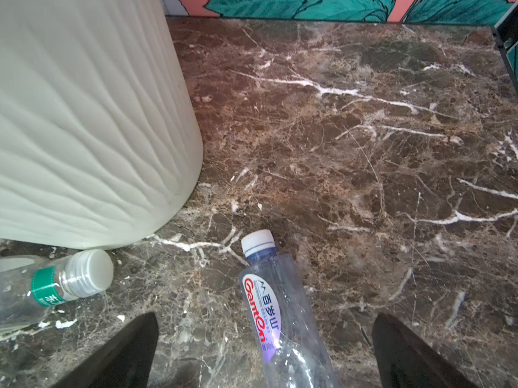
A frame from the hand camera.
Prompt: Which way does the round cream-white ribbed plastic bin at pixel (75, 139) have to go in the picture to reach the purple-labelled bottle? Up or down?
Response: down

Prompt: Are the fingertips left or right of the round cream-white ribbed plastic bin at pixel (75, 139) from this viewpoint?
Response: right

Prompt: Are the fingertips left or right of the purple-labelled bottle from this viewpoint?
Response: left

